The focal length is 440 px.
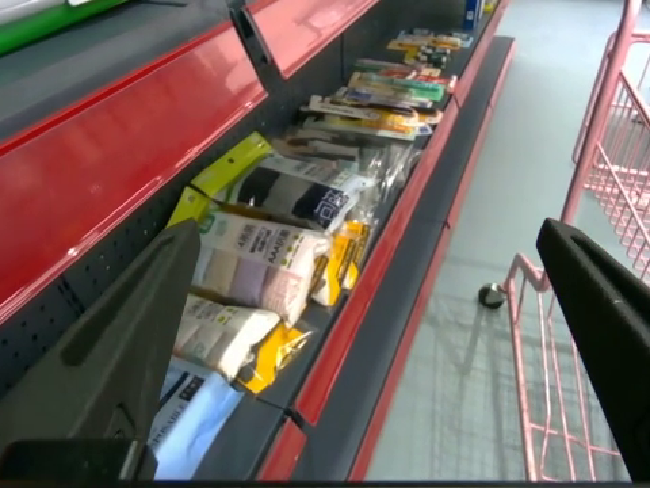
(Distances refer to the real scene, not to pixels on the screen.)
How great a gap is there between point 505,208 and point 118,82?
1.517m

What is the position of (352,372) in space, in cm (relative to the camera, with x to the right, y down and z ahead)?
(5.9, 27.5, 95.2)

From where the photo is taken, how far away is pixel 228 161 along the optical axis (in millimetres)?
711

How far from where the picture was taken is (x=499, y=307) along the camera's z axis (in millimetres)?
1232

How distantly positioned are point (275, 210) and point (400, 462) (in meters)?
0.648

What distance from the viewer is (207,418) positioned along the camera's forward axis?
470 millimetres

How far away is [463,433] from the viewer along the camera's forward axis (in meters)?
0.988

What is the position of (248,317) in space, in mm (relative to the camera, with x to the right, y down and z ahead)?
(-92, 90, 543)

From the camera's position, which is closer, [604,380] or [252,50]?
[604,380]

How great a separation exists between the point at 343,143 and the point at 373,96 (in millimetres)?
289

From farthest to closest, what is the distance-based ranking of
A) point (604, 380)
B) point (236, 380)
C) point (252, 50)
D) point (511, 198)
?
point (511, 198), point (236, 380), point (252, 50), point (604, 380)

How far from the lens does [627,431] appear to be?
9.3cm

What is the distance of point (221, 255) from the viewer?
1.977ft

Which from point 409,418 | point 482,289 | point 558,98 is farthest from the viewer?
point 558,98

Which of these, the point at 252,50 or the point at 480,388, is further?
the point at 480,388

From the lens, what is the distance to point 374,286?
0.667 metres

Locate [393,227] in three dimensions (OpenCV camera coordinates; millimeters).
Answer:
(113, -26, 737)

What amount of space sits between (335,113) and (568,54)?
204.0 cm

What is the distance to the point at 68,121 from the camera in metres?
0.153

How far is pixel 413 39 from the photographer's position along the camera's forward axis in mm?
1324

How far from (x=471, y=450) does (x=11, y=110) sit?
1.045 metres

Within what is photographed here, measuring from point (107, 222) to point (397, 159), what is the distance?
27.74 inches

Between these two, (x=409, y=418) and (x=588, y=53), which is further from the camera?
(x=588, y=53)
